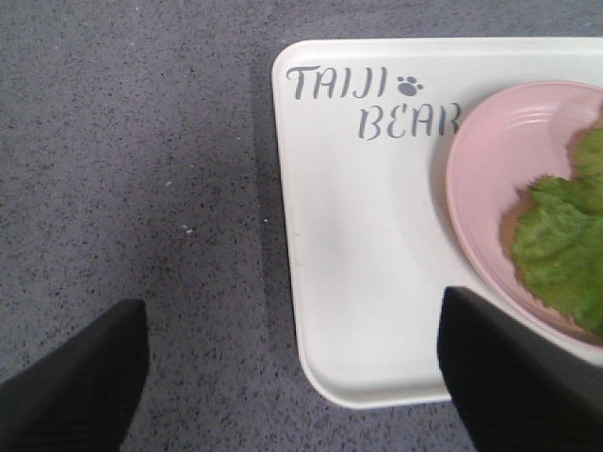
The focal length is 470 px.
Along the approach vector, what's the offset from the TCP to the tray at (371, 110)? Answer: 255 mm.
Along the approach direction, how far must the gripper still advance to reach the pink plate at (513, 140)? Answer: 235 mm.
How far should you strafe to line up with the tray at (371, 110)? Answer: Right: 65 mm.
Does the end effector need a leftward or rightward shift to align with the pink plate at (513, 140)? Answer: Right.
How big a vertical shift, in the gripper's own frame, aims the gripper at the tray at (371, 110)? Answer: Up: 7 mm.
